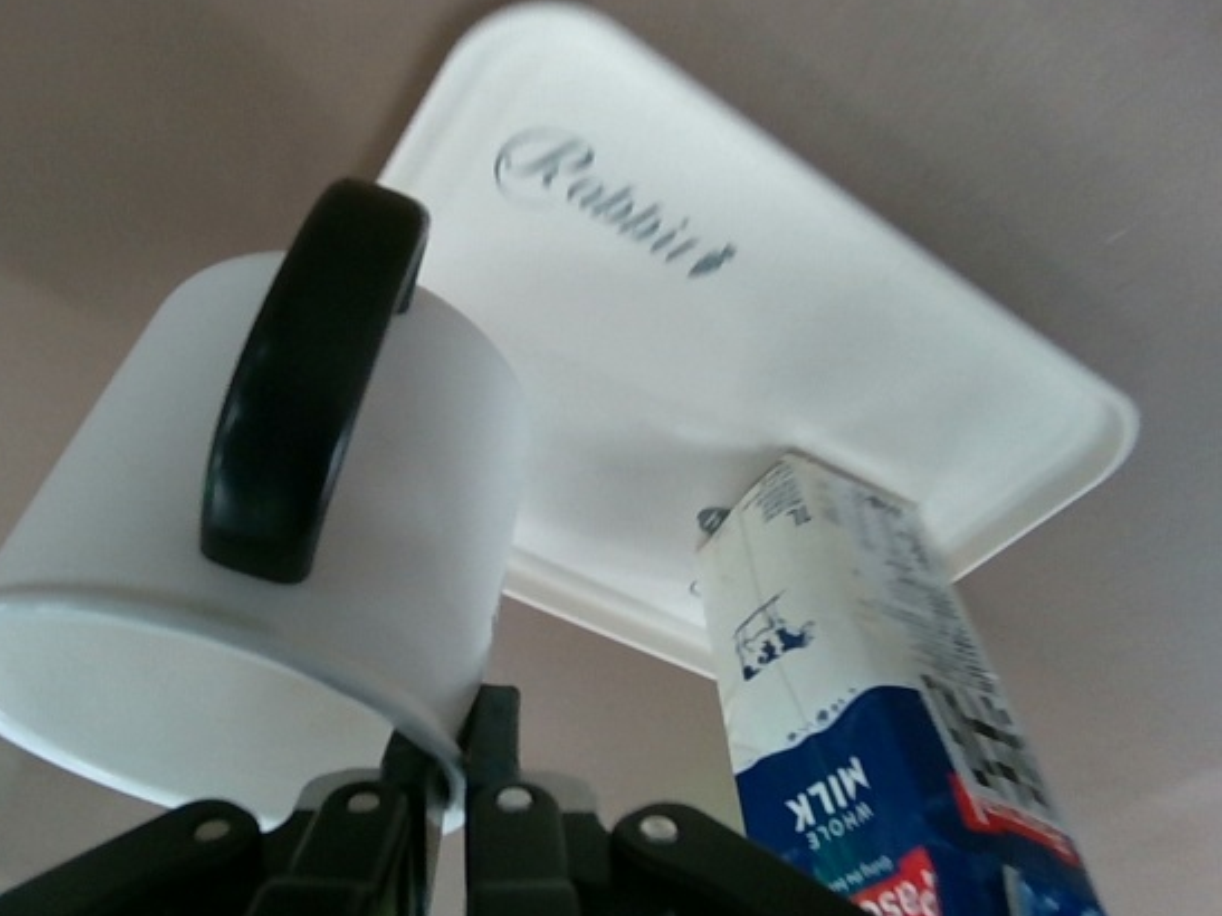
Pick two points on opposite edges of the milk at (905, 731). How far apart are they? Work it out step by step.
Real size ~ 10.0 cm
Edges: (742, 810), (999, 686)
Size in pixels = sqrt((999 - 742)**2 + (810 - 686)**2) = 285 px
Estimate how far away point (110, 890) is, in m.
0.099
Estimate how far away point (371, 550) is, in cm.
13.1
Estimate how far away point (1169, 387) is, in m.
0.336
